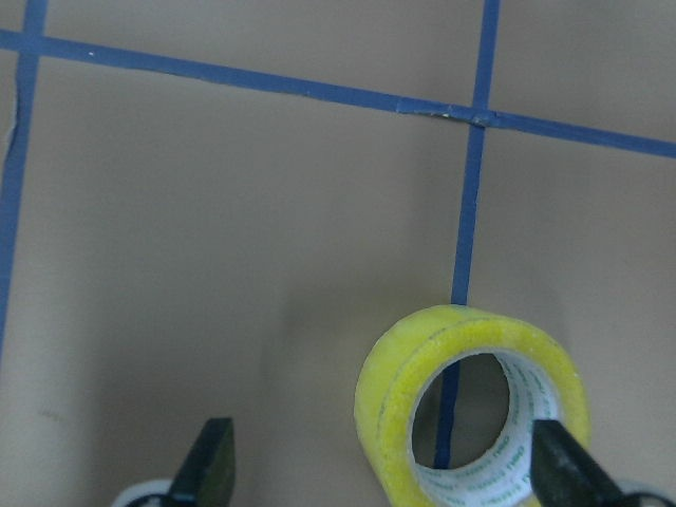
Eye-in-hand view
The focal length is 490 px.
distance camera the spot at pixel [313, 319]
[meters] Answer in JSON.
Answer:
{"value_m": 0.271}
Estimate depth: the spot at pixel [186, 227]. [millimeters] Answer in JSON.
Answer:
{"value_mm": 259}
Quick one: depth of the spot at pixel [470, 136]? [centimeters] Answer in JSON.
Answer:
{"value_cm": 28.9}
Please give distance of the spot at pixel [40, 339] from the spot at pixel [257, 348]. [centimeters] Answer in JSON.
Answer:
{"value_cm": 10.8}
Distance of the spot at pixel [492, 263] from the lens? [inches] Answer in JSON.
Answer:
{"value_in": 11.5}
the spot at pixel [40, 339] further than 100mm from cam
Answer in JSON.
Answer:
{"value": true}
